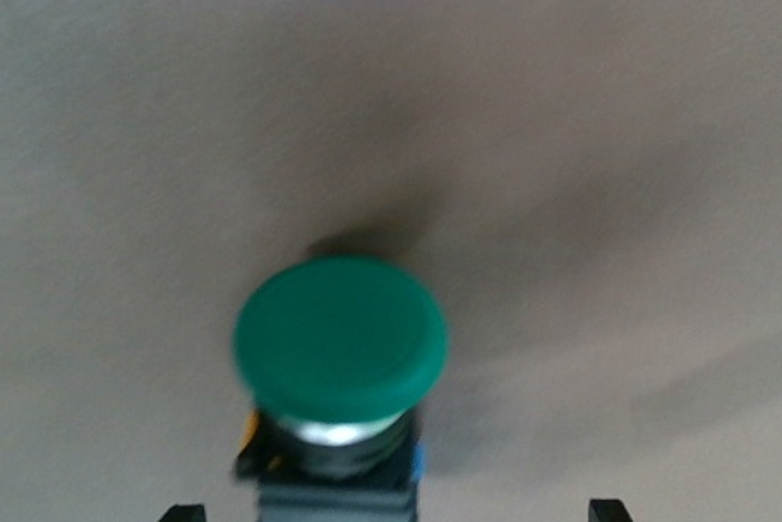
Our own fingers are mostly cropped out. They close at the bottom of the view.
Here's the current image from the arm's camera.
Q: Required end-effector translation to the green-capped button near (340, 337), in millimetres? Positive means left and down and forward.
A: [7, -54, -45]
